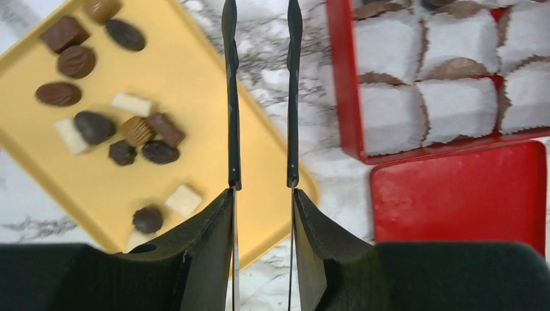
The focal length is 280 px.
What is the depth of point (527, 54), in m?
0.277
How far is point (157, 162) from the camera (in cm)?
27.8
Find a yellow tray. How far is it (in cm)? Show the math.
Position in the image: (172, 74)
Edges: (40, 183), (209, 43)
Apparent span = √((209 - 40)² + (183 - 43)²) = 219 px
Physical span ≈ 22.1 cm
Distance = focal length · physical span / apparent span = 280 · 22.1 / 219 = 28.3 cm
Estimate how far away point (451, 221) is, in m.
0.326
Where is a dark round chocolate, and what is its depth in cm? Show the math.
Position in the image: (148, 220)
Edges: (135, 226), (161, 213)
Apparent span = √((161 - 135)² + (226 - 213)²) = 29 px
Physical span ≈ 2.8 cm
Distance = focal length · physical span / apparent span = 280 · 2.8 / 29 = 27.0 cm
